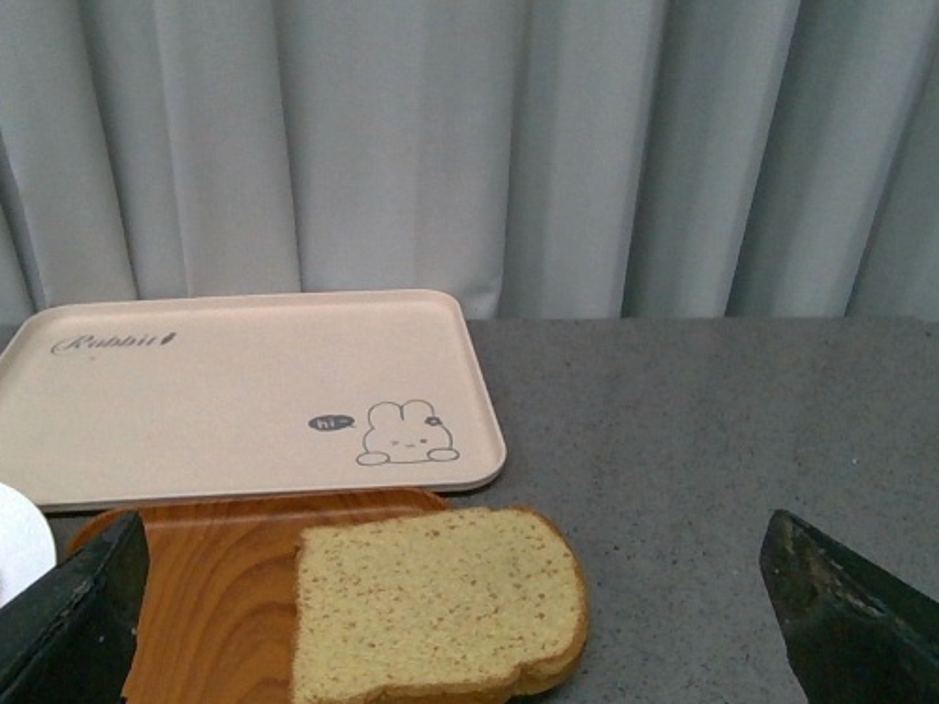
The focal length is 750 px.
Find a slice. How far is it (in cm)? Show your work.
Position in the image: (442, 614)
Edges: (296, 634), (586, 599)
Apparent span = √((586 − 296)² + (634 − 599)²) = 292 px
Physical span ≈ 13.9 cm
Depth = focal length × physical span / apparent span = 750 × 13.9 / 292 = 35.7 cm
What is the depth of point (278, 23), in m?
0.554
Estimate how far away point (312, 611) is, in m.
0.369
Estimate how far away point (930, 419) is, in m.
0.531
